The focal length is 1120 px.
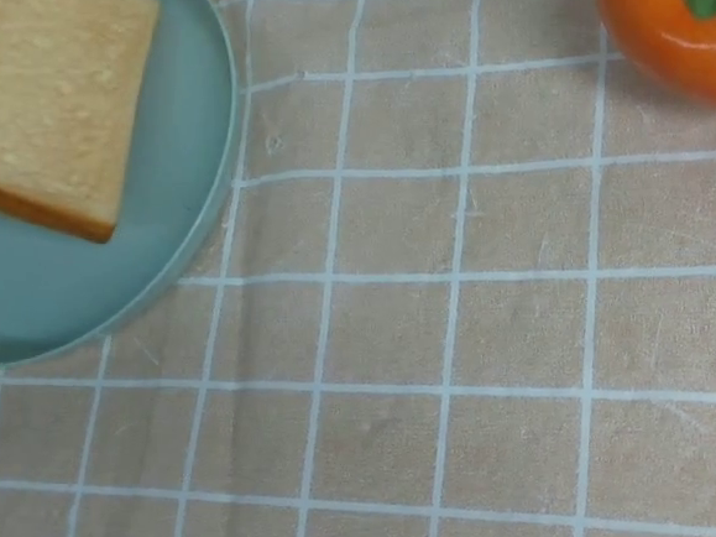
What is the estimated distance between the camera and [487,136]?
39.6 cm

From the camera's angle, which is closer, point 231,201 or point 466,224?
point 466,224

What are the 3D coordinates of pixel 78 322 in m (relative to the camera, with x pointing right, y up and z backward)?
(-0.109, -0.021, -0.447)

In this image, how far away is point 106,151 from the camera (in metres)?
0.417

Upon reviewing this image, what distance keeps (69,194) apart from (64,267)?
6.1cm

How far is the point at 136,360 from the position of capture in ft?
1.423

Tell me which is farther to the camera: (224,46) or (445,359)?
(224,46)

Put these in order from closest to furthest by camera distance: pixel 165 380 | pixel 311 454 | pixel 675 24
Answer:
1. pixel 675 24
2. pixel 311 454
3. pixel 165 380

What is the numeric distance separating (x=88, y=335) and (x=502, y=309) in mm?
160

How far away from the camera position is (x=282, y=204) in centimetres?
42.4

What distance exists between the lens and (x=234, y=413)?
40.7 centimetres

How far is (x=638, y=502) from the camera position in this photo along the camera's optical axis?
335 millimetres

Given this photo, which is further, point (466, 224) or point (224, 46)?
point (224, 46)

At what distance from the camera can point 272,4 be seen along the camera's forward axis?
1.496 feet

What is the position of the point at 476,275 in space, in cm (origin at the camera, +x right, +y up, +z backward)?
(4.1, -0.2, -38.1)

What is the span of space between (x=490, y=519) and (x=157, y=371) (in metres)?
0.144

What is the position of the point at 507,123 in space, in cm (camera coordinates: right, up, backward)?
(5.3, 5.2, -39.4)

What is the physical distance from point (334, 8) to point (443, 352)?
0.151 m

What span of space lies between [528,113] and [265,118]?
108mm

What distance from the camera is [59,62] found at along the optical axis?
1.358 ft

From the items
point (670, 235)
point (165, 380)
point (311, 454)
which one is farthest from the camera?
point (165, 380)

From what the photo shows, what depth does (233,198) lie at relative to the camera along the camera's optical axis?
43.5 cm

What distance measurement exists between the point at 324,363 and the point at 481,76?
0.118 meters
